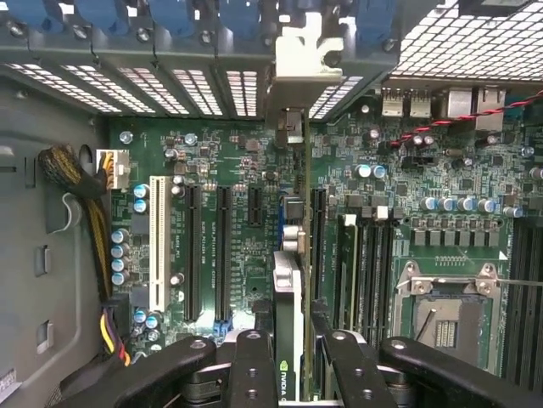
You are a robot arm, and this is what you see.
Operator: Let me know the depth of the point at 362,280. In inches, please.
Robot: 9.0 inches
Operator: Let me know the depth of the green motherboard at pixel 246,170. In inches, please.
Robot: 8.7 inches
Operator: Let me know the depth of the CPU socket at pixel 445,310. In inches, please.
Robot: 9.1 inches
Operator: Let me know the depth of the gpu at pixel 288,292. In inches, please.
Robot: 5.2 inches
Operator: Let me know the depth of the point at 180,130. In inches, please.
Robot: 8.5 inches
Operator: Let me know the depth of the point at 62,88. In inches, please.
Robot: 5.9 inches
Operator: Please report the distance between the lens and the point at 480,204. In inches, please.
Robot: 8.9 inches
